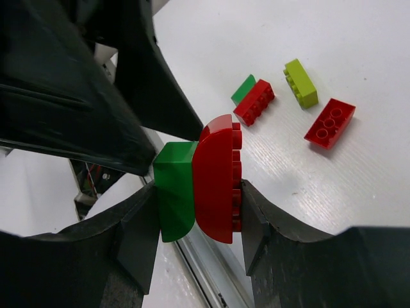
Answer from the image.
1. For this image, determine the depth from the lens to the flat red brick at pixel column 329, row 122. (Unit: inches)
roughly 12.2 in
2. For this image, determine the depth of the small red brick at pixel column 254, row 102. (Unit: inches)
roughly 14.0 in
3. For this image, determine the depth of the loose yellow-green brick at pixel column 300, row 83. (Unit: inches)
roughly 13.1 in
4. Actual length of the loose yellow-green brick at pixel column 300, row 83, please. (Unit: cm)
roughly 7.0 cm
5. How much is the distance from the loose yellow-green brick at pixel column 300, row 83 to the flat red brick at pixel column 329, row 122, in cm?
roughly 6.6 cm
